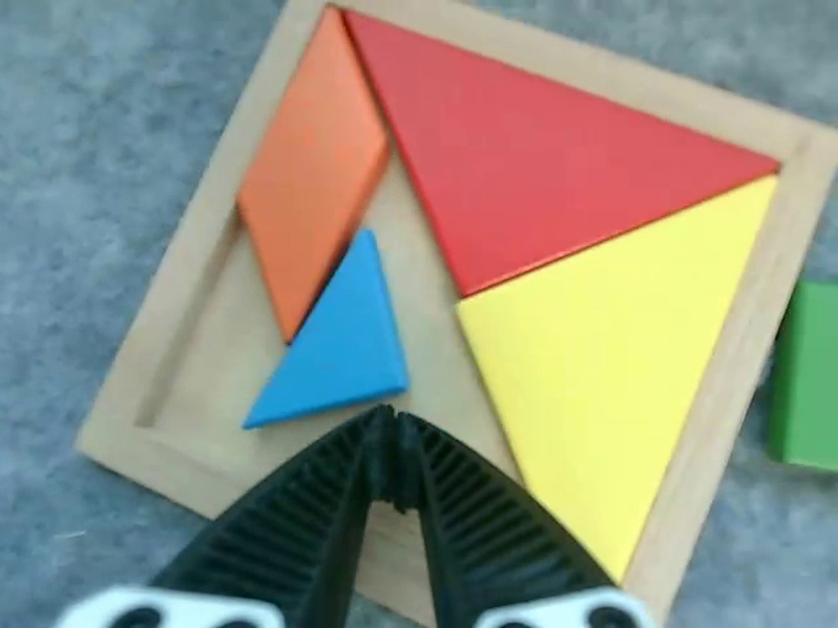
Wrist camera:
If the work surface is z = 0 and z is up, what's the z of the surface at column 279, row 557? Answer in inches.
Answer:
1.7
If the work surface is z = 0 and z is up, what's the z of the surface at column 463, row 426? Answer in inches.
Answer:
0.0
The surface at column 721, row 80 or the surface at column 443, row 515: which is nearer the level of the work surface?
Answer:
surface at column 721, row 80
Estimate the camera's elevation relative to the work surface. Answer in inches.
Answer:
5.0
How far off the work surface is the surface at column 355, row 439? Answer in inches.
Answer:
0.6
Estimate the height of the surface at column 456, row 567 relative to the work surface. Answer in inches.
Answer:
1.6
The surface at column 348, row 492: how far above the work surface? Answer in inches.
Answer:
1.1
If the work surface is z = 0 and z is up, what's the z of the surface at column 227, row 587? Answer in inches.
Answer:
1.9
